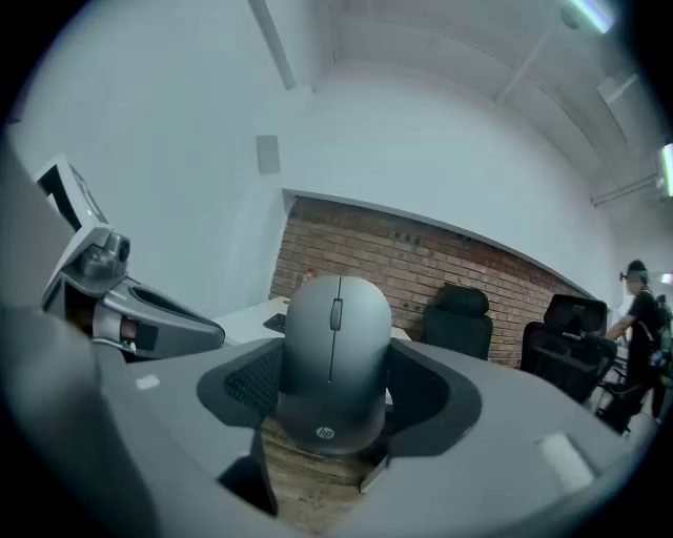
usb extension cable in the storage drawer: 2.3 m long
(1) How far is the grey mouse seen at x=335, y=357 from me, looking through this camera (m)? A rough figure will do. Answer in JSON.
Solution: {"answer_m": 0.07}
(2) How much farther off is the surface at x=235, y=221 than the surface at x=313, y=366 (m)? A rough figure will do. Answer in JSON.
Solution: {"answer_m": 0.68}
(3) Which has the lower depth value, the surface at x=437, y=311 or the surface at x=218, y=172? Answer in JSON.
Solution: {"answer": "surface at x=218, y=172"}
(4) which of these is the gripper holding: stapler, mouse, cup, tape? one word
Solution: Mouse
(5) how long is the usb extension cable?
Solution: 2.3 m
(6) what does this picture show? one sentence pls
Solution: A fisheye view of a gripper holding a grey HP mouse in an office-like room with a brick wall and black chairs.
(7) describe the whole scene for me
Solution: A gripper is holding a grey HP computer mouse in front of a wrist camera with a wide fisheye view. Behind it are a white desk, dark office chairs and a brick wall section below a tall white wall. A person in dark clothes is standing on the right, and part of another robot arm or gripper shows on the left.
(8) Would the surface at x=314, y=294 be farther from the viewpoint than the surface at x=412, y=326? Answer in JSON.
Solution: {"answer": false}
